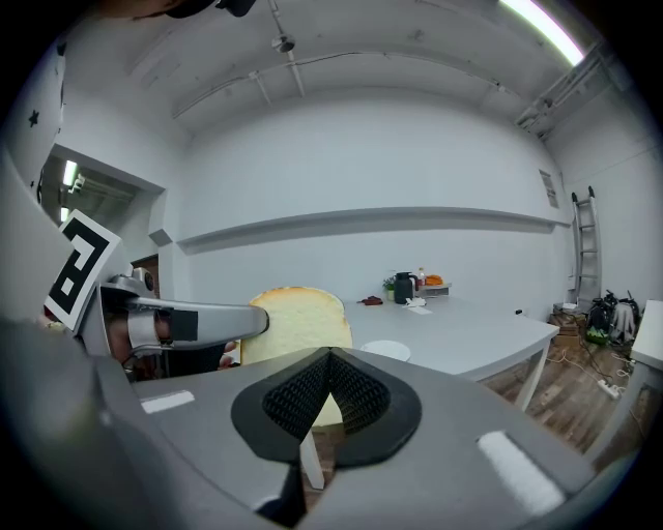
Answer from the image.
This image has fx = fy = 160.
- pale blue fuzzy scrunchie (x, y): Pale blue fuzzy scrunchie not visible
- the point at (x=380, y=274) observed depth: 1.24 m
